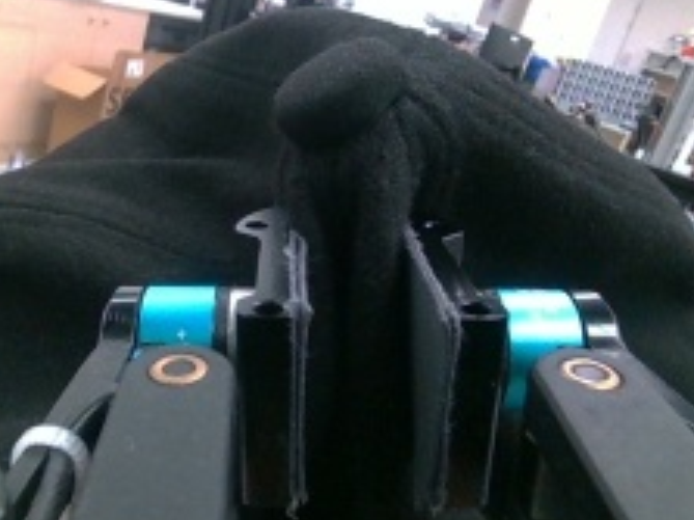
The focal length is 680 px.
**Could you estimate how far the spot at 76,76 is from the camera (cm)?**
290.6 centimeters

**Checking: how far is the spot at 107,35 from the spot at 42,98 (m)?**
0.494 meters

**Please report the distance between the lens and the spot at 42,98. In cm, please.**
299.1 centimeters

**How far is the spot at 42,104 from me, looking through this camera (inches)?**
118.3 inches

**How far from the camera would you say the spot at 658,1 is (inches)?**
217.9 inches

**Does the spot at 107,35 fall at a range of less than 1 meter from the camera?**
no

